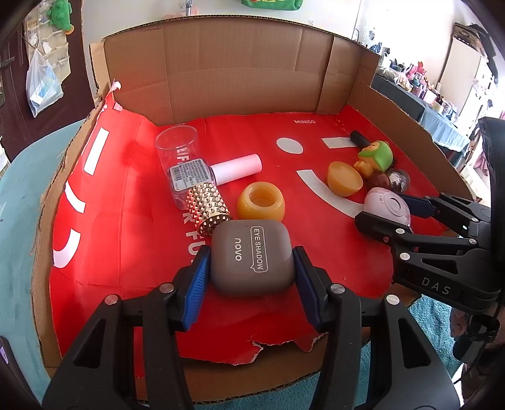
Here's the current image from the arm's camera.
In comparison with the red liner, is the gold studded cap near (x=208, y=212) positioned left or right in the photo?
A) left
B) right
B
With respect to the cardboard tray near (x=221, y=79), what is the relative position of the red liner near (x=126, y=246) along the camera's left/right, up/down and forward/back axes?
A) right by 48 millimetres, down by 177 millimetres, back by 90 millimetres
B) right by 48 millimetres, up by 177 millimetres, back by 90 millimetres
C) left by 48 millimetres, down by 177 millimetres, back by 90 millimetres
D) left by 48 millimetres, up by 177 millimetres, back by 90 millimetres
C
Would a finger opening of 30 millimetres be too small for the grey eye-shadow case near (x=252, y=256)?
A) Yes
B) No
A
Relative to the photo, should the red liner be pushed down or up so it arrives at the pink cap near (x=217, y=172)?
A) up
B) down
A
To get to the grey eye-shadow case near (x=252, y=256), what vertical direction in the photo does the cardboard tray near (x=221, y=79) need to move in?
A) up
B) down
B
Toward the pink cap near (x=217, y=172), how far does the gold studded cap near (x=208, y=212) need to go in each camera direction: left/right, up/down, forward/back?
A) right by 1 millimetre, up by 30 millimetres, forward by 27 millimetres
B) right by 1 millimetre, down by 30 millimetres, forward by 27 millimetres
A
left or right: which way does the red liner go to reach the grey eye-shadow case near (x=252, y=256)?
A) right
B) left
A
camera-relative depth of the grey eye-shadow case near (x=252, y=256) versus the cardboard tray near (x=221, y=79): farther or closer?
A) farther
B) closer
B
